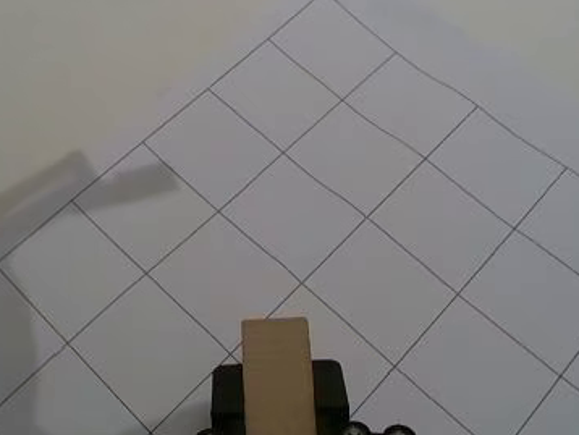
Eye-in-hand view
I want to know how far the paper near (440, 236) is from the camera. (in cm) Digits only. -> 22.5
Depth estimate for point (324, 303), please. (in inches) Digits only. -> 8.4
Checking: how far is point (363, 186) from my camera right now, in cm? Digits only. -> 23.2
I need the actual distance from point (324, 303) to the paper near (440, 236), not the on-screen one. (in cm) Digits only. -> 4.8
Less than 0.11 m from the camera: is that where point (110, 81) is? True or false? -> false
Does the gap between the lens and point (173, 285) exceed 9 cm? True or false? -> true
